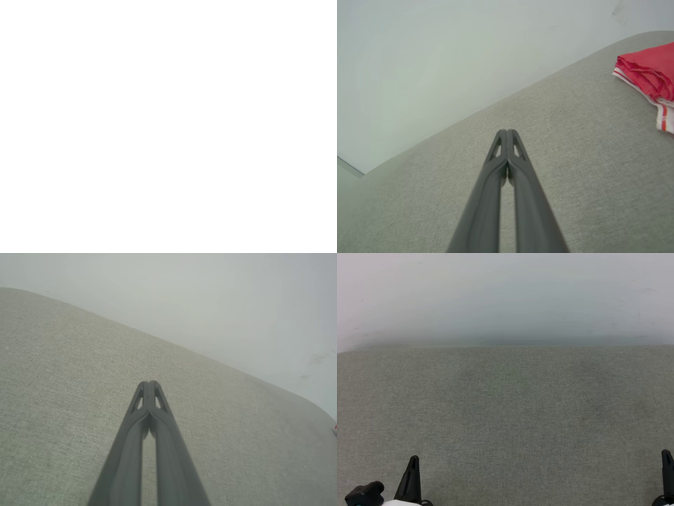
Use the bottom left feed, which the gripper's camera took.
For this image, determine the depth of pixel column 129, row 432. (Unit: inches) 2.8 inches
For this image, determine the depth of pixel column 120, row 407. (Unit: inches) 9.0 inches
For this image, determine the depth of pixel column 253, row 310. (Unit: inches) 24.6 inches
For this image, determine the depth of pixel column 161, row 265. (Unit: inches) 21.0 inches
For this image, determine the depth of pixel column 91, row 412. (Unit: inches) 8.1 inches
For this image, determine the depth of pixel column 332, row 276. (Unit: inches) 22.1 inches
